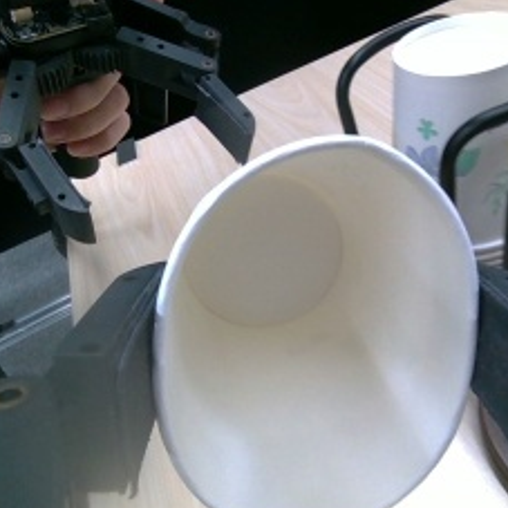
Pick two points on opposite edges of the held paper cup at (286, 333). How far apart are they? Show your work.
Real size ≈ 6.0 cm
Edges: (155, 333), (475, 333)
Apparent size = 475 − 155 = 320 px
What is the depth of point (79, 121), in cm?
25.4
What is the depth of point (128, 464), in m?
0.072
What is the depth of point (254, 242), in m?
0.151
